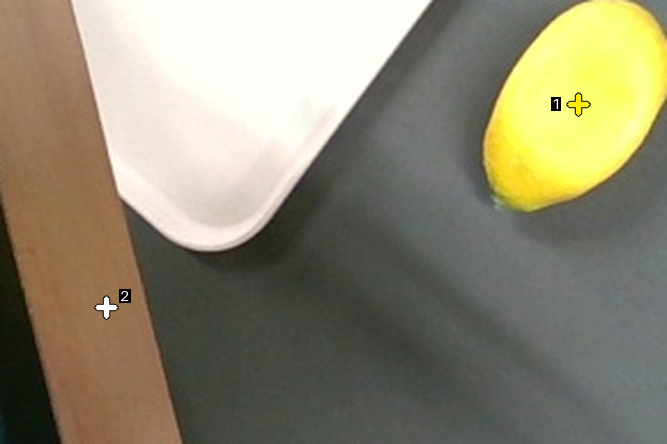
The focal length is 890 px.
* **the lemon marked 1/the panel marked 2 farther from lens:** the lemon
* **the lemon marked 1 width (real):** 5 cm
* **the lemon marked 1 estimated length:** 9 cm
